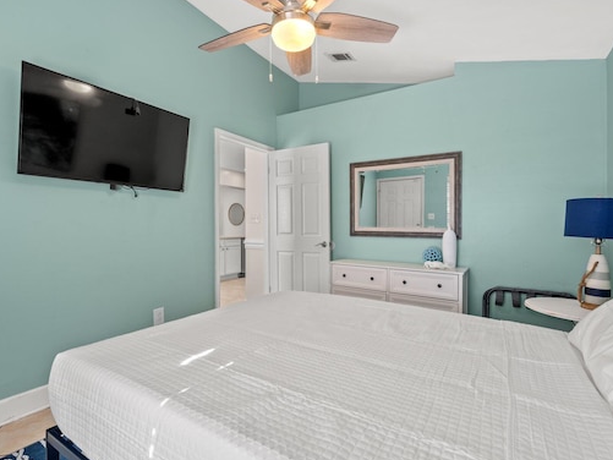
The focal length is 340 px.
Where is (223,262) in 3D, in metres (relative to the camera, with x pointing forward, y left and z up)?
(6.84, 1.69, -0.67)

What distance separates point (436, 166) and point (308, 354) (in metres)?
2.69

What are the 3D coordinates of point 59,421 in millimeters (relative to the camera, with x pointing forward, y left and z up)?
(1231, 917, -712)

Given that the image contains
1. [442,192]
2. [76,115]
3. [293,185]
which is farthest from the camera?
[293,185]

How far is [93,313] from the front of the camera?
7.86ft

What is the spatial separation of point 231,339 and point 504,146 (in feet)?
9.60

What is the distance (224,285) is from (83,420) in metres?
5.38

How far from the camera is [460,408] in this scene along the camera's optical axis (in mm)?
926

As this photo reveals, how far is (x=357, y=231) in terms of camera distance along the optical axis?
3.79m

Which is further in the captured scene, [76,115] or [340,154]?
[340,154]

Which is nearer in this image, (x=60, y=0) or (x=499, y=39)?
(x=60, y=0)

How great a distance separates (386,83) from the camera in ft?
13.5

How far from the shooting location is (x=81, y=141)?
2.21 meters

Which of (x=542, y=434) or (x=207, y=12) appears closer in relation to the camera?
(x=542, y=434)

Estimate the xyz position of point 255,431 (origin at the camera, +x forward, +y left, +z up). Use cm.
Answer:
(83, 13, -50)

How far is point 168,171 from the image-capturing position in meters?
2.83

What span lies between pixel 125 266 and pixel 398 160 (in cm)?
275

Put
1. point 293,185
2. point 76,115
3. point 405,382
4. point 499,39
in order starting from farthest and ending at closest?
point 293,185
point 499,39
point 76,115
point 405,382

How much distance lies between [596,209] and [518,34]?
4.97 ft

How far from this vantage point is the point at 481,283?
3166 millimetres

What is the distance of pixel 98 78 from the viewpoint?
243 cm

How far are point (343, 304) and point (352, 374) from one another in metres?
0.93

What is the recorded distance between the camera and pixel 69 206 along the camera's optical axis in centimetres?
227
